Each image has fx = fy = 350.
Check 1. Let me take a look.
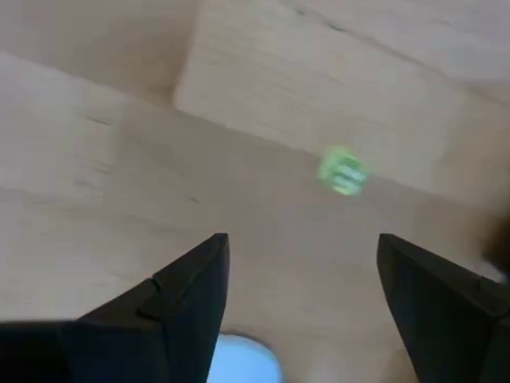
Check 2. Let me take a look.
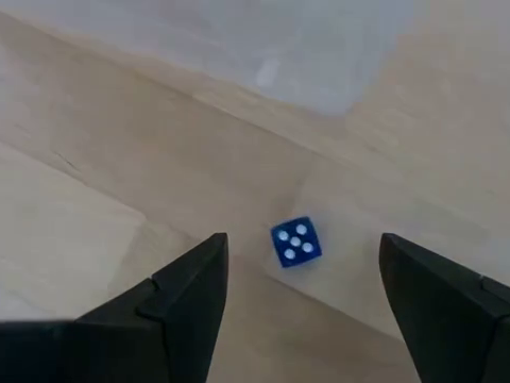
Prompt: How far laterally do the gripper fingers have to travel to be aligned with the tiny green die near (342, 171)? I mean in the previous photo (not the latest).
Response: Right: 1.9 centimeters.

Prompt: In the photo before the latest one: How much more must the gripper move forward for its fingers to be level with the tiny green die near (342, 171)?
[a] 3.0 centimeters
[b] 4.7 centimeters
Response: [b] 4.7 centimeters

